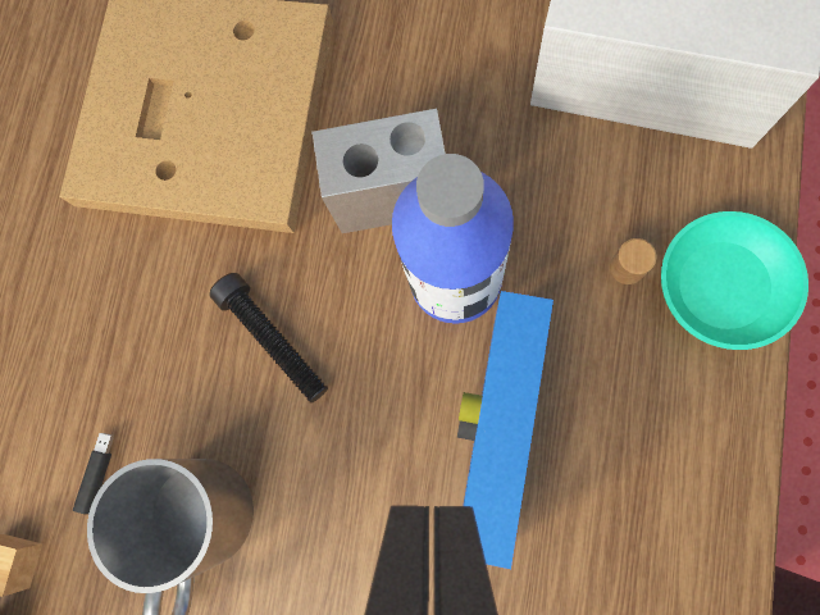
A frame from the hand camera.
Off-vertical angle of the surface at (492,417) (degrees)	90
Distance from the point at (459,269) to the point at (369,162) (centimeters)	13.8
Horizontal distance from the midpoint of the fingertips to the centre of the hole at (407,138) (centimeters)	20.0
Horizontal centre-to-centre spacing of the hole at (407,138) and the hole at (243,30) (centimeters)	16.6
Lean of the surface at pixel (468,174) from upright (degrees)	90
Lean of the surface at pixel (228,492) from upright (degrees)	1
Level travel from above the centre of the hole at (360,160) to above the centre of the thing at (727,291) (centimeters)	24.0
